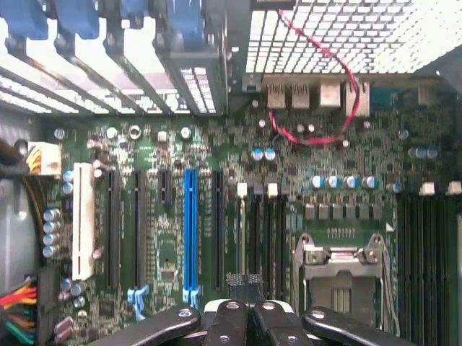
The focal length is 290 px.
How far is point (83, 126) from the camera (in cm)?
22.6
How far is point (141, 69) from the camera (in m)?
0.14
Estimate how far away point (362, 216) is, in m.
0.22
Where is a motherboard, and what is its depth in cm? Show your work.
Position in the image: (204, 200)
Opposite edges: (49, 222), (397, 210)
Size in the image = √((397 - 49)² + (222 - 210)²) = 348 px
True size ≈ 27.2 cm
Depth = focal length × true size / size in the image = 290 × 27.2 / 348 = 22.7 cm
